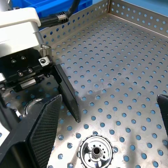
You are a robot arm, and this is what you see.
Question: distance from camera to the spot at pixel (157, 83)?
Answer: 22.7 cm

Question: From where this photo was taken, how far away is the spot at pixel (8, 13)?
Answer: 9.6 cm

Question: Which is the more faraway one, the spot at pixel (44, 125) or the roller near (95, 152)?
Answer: The roller near (95, 152)

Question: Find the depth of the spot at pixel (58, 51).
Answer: 27.4 cm

